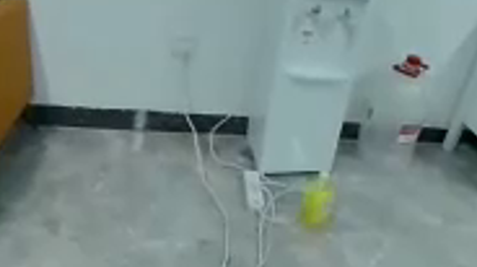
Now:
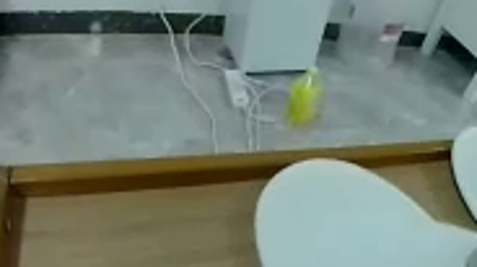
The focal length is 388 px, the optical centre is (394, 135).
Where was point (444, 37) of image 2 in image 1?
[465, 133]
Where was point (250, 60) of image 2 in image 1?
[268, 162]
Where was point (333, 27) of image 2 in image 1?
[352, 126]
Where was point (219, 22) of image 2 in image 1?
[243, 122]
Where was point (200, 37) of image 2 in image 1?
[225, 137]
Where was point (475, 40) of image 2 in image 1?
out of view
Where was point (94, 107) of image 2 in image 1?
[118, 203]
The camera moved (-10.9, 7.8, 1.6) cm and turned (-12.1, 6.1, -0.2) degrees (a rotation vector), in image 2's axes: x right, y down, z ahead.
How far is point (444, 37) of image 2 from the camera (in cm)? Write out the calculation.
In image 1: (465, 133)
Lens distortion: small
Without the rotation = (465, 133) rotated by (12.1, -6.1, 0.2) degrees = (424, 50)
Disparity in x = 424 - 444 = -20 px
Pixels from centre = 424 - 394 = 30 px
Depth = (focal length × move right - pixels from centre × move ahead) / disparity = (388 × (-10.9) - 30 × 1.6) / (-20) = (-4229.2 - 48) / (-20) = -4277.2 / (-20) = 213.9 cm
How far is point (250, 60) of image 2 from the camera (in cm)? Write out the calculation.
In image 1: (268, 162)
Lens distortion: too large to triangulate
Estimated depth ≈ 136.6 cm
